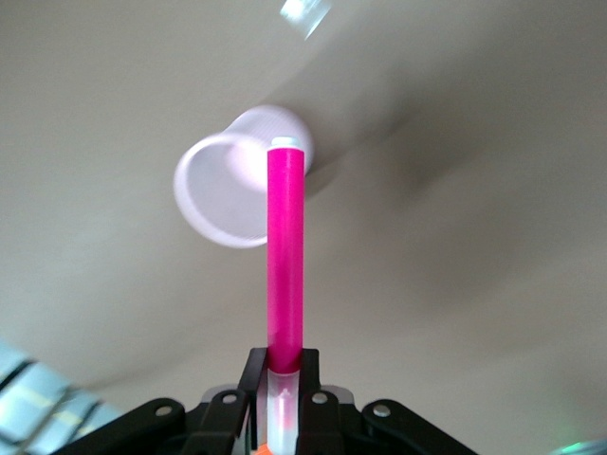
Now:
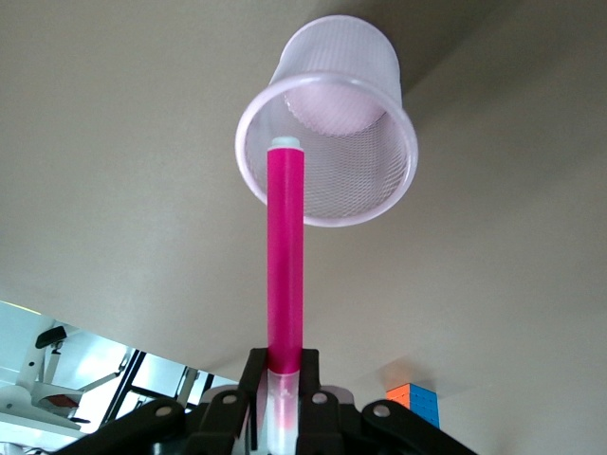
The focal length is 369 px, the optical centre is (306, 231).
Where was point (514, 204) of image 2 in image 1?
[377, 274]
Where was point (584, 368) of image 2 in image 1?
hidden
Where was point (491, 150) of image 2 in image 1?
[363, 228]
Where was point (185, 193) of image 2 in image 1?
[129, 203]
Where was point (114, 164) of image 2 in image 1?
[77, 164]
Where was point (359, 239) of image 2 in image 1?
[261, 277]
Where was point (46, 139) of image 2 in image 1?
[27, 128]
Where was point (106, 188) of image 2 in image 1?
[62, 181]
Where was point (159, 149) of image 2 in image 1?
[121, 162]
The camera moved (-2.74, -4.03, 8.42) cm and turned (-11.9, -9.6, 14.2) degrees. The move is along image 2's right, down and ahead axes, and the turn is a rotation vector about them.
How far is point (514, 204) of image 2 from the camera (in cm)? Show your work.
Match in image 1: (377, 274)
Lens distortion: small
Corrected for the turn = (377, 274) rotated by (11.9, 9.6, -14.2) degrees = (443, 170)
Parallax in x = 443 - 514 = -71 px
Pixels from centre = 443 - 306 = 137 px
Depth = (focal length * move right - pixels from centre * move ahead) / parallax = (369 * (-2.74) - 137 * 8.42) / (-71) = (-1011.06 - 1153.54) / (-71) = -2164.6 / (-71) = 30.5 cm
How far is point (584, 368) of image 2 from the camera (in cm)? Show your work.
Match in image 1: hidden, so can't triangulate
Depth: about 47.4 cm
